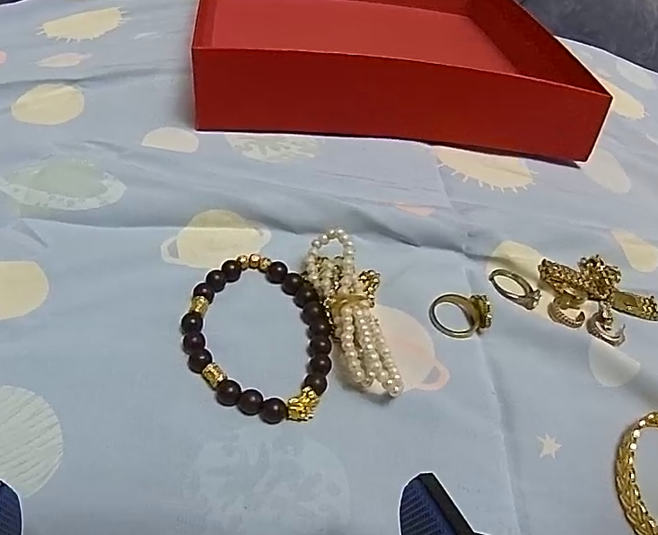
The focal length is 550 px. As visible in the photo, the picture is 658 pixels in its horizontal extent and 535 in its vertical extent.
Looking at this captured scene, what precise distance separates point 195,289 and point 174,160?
3.46 inches

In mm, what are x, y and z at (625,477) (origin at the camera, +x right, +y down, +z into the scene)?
(118, 74, 181)

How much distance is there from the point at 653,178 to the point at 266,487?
1.120 ft

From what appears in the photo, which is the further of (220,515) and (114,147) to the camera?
(114,147)

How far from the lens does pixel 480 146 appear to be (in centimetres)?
32.3

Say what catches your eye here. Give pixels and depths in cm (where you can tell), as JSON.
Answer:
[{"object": "gold cuff bangle", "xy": [621, 479]}, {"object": "dark bead bracelet", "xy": [193, 327]}, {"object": "pearl bracelet", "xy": [359, 340]}, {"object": "empty red box", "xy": [390, 98], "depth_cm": 28.8}]

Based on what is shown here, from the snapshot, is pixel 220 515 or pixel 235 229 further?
pixel 235 229

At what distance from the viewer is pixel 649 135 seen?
0.40 m

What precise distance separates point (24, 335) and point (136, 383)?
1.96 inches

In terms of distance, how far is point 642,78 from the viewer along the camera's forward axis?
19.79 inches

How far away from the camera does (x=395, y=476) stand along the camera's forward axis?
0.555 ft

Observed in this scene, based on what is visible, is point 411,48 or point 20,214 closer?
point 20,214

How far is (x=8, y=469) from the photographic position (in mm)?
146

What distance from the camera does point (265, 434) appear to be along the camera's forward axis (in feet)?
0.57

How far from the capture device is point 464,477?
0.566ft

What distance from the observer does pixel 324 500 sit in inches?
6.30

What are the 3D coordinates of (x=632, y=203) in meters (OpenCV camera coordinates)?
(0.196, -0.046, 0.317)

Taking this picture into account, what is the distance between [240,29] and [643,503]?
1.286 ft
